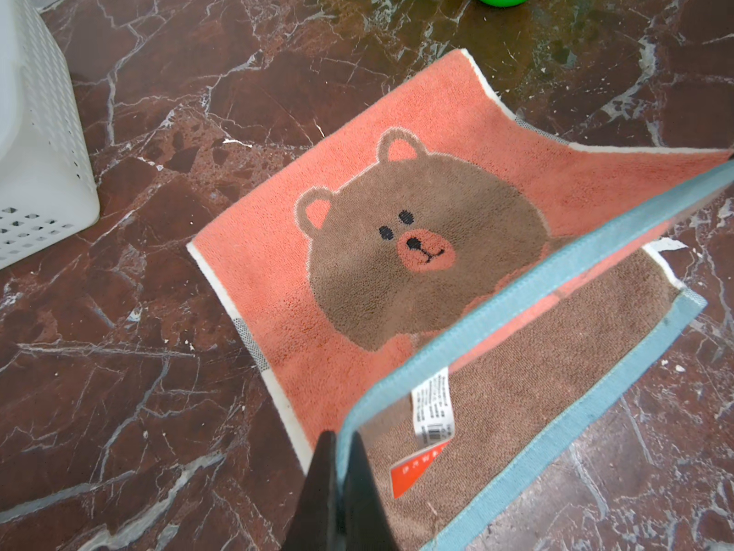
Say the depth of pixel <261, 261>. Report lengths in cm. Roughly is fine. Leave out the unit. 23
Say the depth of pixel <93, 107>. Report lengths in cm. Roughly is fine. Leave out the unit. 27
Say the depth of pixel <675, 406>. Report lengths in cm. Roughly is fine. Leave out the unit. 21
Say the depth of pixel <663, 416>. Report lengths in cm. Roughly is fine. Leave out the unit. 20
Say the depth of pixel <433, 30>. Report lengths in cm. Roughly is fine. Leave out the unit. 29
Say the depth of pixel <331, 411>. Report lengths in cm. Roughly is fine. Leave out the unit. 20
